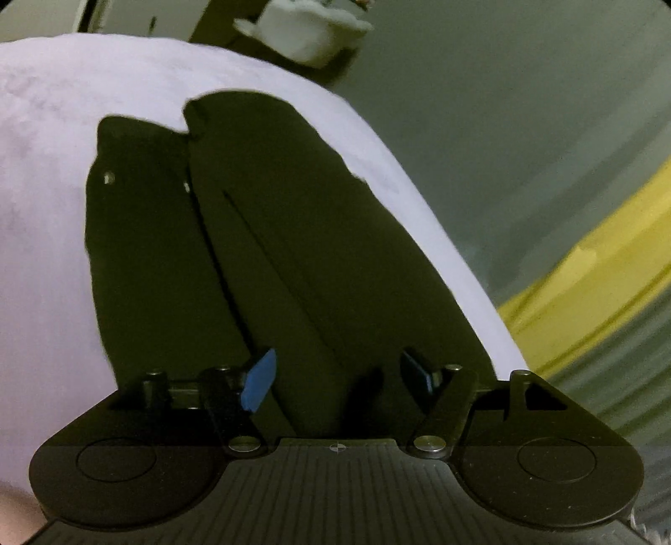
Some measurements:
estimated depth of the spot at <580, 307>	89.1 centimeters
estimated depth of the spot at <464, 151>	114.3 centimeters
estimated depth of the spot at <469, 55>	102.8 centimeters
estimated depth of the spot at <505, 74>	94.3 centimeters
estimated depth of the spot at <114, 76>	25.0 centimeters
